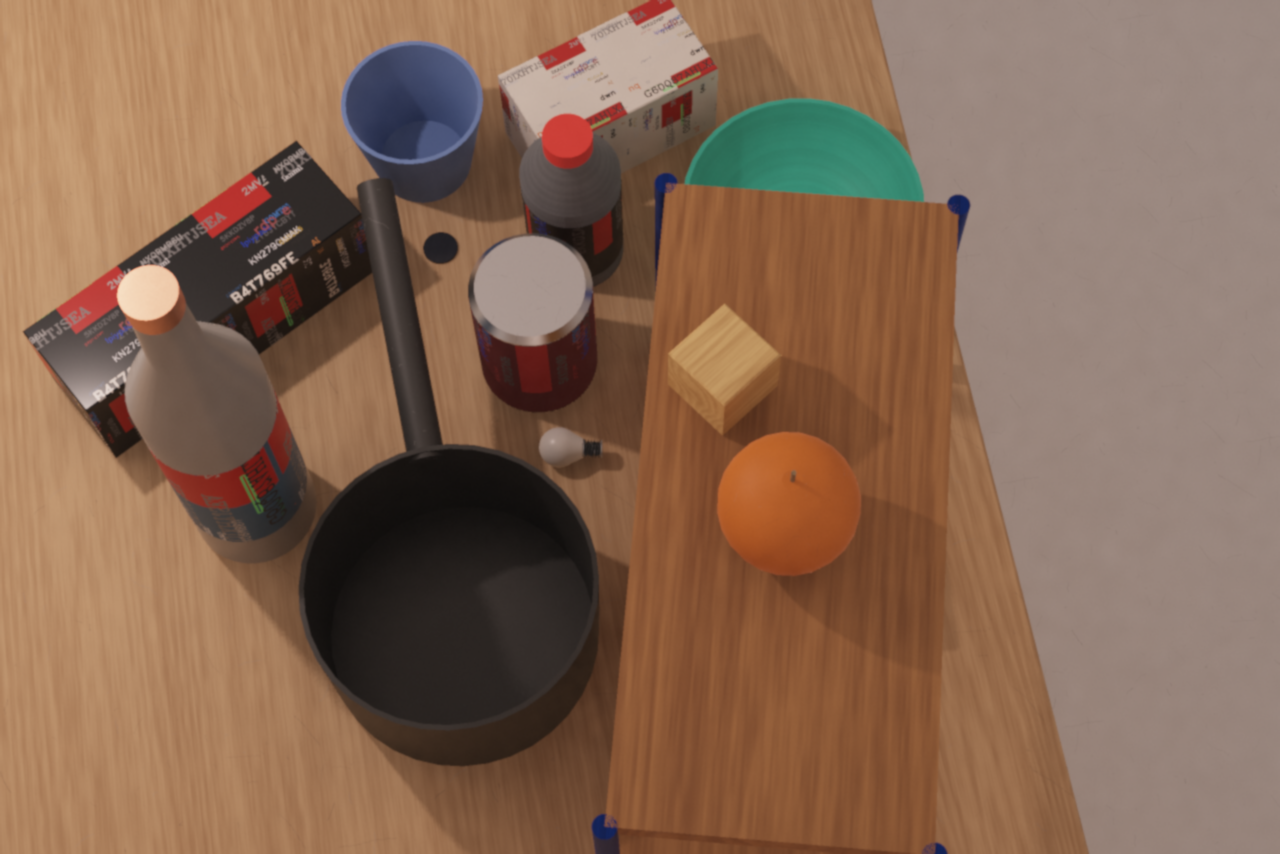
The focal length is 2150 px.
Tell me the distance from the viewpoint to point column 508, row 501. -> 130cm.
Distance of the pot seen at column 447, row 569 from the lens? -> 131cm.
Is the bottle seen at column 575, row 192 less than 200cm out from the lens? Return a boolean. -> True
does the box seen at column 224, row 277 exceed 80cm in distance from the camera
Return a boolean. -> True
